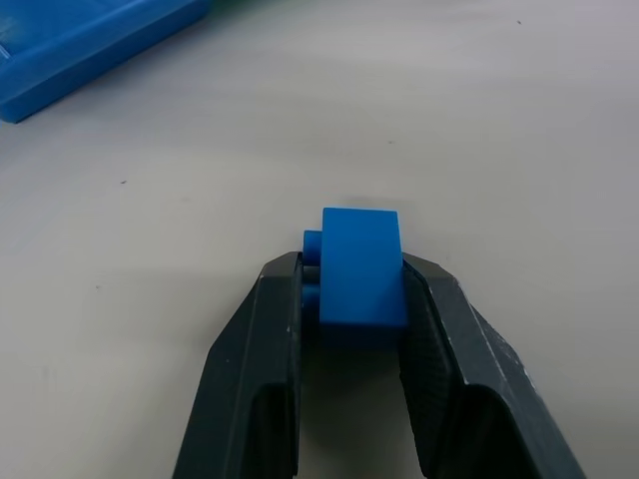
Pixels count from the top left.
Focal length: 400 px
How far off is the blue block @ <361, 267> from whoever took this picture (cm)? Leave out the unit.
8.3
From the camera, how far is the spot at pixel <240, 360> (cm)? Leave out the unit.
6.2
What's the camera depth reading for the spot at pixel <416, 361> (cm)? Leave out the unit.
7.1
distance from camera to the spot at pixel <404, 340> (cm)? Leave out the unit.
7.8
Please determine whether the spot at pixel <371, 327> is closer to the camera than the spot at pixel <187, 29>.
yes
